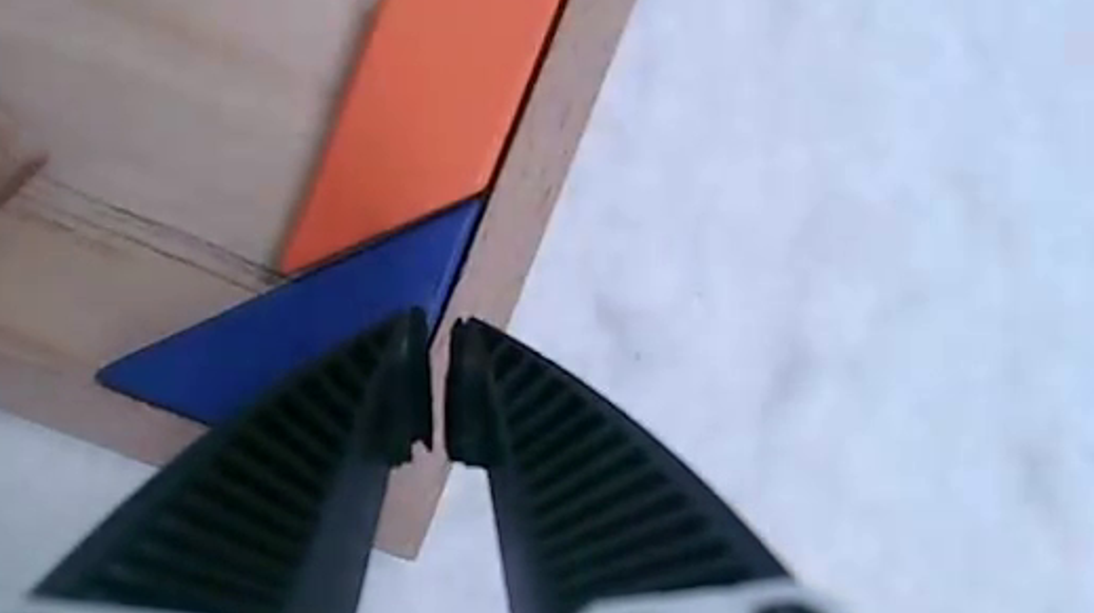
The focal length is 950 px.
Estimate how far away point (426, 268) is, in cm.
14.8
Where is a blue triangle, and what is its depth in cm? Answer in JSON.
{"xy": [300, 314], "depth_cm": 14.9}
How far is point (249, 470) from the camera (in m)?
0.094
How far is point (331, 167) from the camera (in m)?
0.146
